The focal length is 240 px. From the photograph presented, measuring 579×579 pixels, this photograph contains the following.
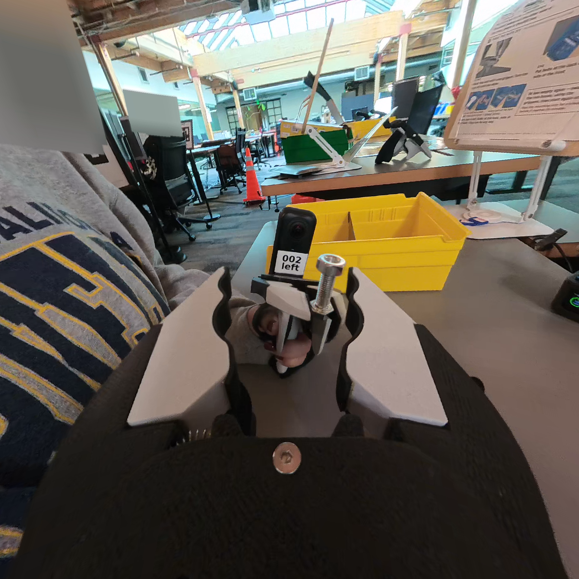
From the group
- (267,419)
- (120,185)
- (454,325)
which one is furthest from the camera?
(120,185)

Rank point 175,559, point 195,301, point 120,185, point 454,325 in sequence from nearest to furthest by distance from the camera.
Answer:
point 175,559, point 195,301, point 454,325, point 120,185

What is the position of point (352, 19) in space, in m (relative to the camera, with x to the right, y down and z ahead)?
(1.288, -5.512, 4.952)

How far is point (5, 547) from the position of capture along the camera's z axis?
0.119m

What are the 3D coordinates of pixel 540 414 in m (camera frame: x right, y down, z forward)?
(0.232, 0.116, 0.225)

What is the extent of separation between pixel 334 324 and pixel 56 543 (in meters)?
0.155

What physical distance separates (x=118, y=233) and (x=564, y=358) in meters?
0.512

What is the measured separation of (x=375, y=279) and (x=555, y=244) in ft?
1.218

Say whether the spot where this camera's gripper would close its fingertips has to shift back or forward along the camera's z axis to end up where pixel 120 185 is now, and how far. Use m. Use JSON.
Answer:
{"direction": "forward", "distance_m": 0.580}

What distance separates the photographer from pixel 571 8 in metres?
0.391

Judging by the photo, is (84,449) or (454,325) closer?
(84,449)

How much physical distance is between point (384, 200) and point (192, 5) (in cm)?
621.8

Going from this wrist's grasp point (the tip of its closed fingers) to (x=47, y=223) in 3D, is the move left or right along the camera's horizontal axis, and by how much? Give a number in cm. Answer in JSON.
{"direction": "left", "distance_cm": 18.3}

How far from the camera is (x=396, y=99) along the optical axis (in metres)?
2.238

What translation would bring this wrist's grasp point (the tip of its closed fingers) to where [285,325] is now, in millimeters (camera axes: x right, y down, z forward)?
(-3, 43, 44)

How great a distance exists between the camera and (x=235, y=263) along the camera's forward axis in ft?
6.767

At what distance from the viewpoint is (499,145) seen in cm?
47.8

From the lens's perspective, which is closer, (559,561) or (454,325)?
(559,561)

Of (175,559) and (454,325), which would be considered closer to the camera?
(175,559)

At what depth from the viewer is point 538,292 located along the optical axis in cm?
35.5

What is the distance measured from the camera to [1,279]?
0.150 meters

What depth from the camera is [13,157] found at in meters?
0.201

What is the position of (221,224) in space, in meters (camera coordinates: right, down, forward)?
(-0.836, -0.802, 2.999)

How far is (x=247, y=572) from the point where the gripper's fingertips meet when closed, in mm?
129

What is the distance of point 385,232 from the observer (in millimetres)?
528

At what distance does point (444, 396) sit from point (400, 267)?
13.02 inches

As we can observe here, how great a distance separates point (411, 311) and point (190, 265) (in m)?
2.082
